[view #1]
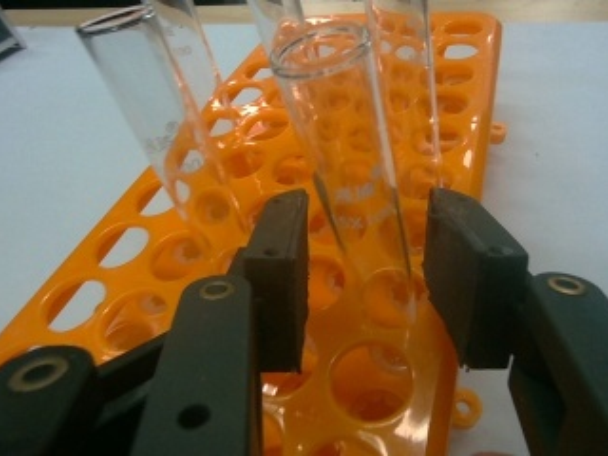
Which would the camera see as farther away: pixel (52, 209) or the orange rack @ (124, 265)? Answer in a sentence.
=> The more distant is pixel (52, 209).
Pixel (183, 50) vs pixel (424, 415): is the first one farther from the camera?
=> yes
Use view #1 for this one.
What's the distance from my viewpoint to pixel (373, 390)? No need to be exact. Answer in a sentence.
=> The depth is 10 cm.
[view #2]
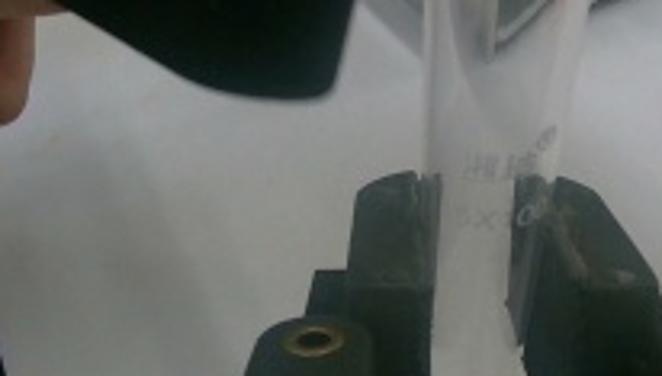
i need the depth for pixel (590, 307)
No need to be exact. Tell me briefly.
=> Close to 7 cm.
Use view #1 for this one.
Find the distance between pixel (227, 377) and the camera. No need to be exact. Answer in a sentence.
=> Pixel (227, 377) sits about 6 cm away.
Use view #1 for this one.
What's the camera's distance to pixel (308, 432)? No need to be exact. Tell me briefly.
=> 9 cm.
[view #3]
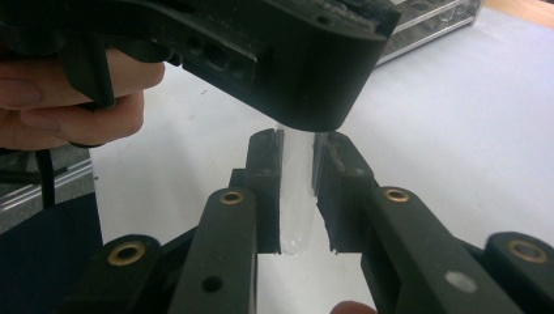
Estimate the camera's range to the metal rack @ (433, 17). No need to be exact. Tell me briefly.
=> Somewhere near 30 cm.
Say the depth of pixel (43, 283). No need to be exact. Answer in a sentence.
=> I'd say 24 cm.
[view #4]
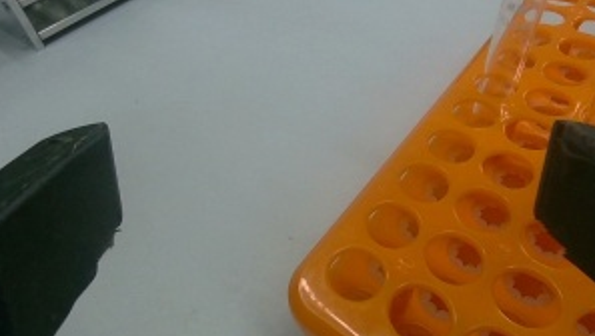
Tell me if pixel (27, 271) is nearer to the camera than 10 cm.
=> yes
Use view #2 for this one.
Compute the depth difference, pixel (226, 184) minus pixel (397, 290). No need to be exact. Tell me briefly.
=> About 19 cm further away.
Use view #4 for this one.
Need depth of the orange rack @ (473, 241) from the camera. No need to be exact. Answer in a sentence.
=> The orange rack @ (473, 241) sits about 15 cm away.
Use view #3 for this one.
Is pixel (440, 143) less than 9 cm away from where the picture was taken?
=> no
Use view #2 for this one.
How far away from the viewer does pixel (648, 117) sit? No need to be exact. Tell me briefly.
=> Around 26 cm.
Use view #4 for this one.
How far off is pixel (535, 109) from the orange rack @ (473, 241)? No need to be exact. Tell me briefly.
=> Roughly 8 cm.
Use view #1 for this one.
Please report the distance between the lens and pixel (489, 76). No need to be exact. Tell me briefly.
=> About 17 cm from the camera.
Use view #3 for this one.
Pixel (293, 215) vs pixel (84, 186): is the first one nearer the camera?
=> yes
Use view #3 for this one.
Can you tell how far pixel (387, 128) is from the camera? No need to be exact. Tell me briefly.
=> About 25 cm.
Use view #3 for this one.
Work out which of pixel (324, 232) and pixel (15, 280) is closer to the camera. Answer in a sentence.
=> Pretty sure it's pixel (324, 232).
